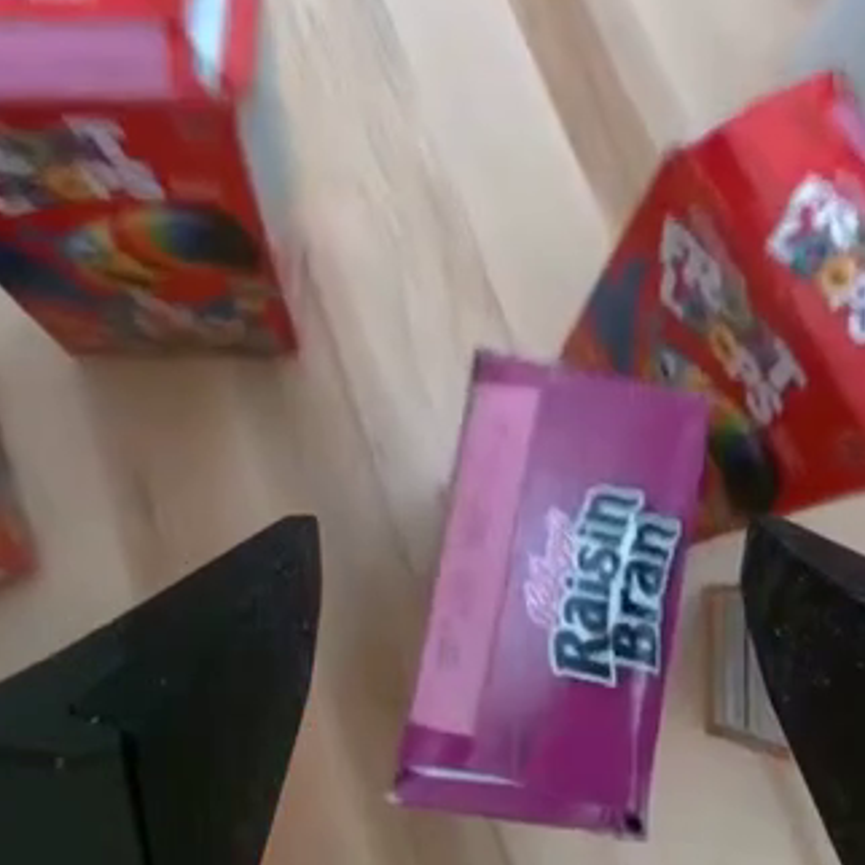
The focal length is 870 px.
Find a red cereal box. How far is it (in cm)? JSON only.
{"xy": [788, 299], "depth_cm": 15.4}
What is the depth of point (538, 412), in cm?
13.4
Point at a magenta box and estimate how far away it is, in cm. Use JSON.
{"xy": [533, 726], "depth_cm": 11.9}
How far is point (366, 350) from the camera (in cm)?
26.8
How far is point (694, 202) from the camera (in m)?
0.167
